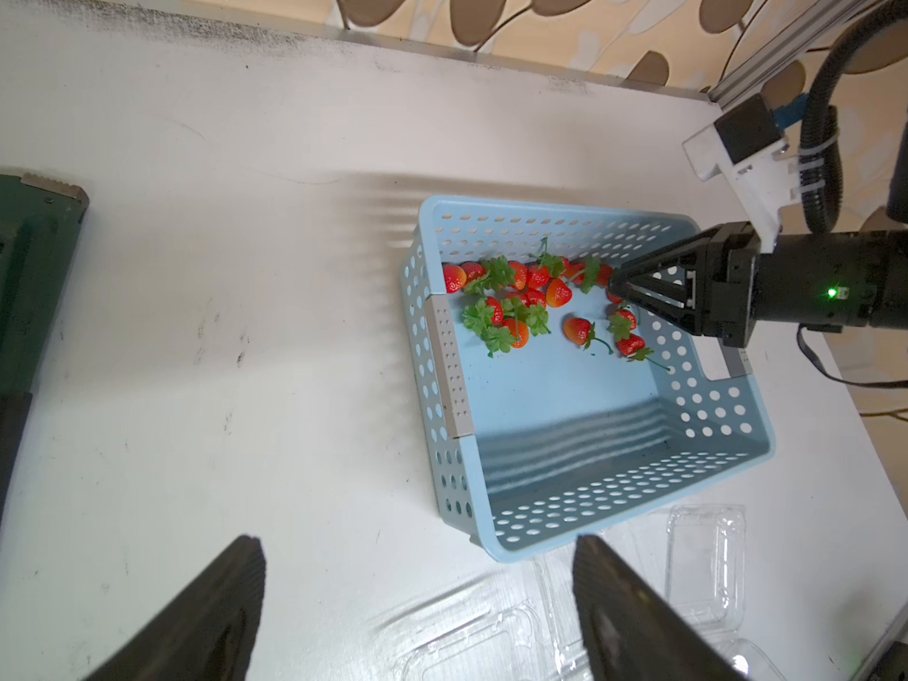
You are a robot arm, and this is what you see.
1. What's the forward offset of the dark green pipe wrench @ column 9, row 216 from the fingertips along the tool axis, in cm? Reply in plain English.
The axial distance from the jaws to the dark green pipe wrench @ column 9, row 216 is 15.5 cm.
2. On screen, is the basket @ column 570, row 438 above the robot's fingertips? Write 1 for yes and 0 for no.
1.
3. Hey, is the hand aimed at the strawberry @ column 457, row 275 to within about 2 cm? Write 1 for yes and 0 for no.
0
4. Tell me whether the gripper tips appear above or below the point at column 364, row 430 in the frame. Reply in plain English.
The gripper tips appear below the point at column 364, row 430 in the frame.
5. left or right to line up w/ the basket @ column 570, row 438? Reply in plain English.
The basket @ column 570, row 438 lies to the gripper's right.
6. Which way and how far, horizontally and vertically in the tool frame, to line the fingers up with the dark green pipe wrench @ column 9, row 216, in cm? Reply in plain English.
The in-plane displacement from the gripper axis to the dark green pipe wrench @ column 9, row 216 amounts to 22.8 cm left and 4.9 cm up.
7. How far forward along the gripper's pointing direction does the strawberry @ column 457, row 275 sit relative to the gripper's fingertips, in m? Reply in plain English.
The forward offset of the strawberry @ column 457, row 275 from the gripper's fingertips along the approach axis is 0.250 m.
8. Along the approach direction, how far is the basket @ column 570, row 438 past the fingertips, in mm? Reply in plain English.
The forward offset of the basket @ column 570, row 438 from the gripper's fingertips along the approach axis is 202 mm.
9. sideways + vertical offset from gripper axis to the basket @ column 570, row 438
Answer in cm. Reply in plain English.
The sideways and vertical offset from the gripper's axis to the basket @ column 570, row 438 is 13.5 cm right and 14.0 cm down.
